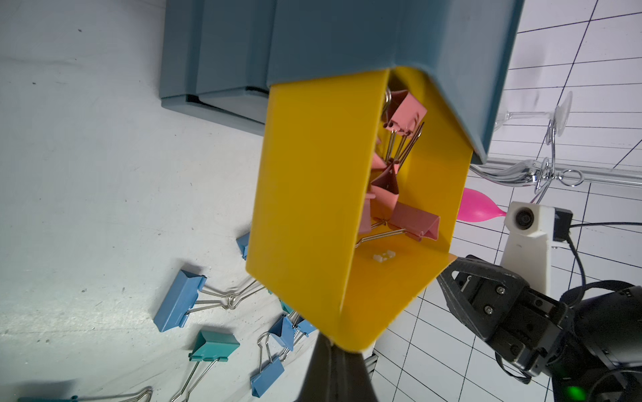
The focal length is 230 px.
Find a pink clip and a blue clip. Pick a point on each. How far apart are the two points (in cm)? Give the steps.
Pink clip: pixel (409, 218), depth ≈ 20.0 cm
Blue clip: pixel (188, 283), depth ≈ 22.7 cm
Offset in the image plane ≈ 22.3 cm
Depth offset = 22.7 − 20.0 = 2.7 cm
Distance = √(offset in the image plane² + depth offset²) = √(22.3² + 2.7²) = 22.5 cm
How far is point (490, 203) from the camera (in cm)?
54.9
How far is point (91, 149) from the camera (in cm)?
16.7
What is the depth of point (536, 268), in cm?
19.4
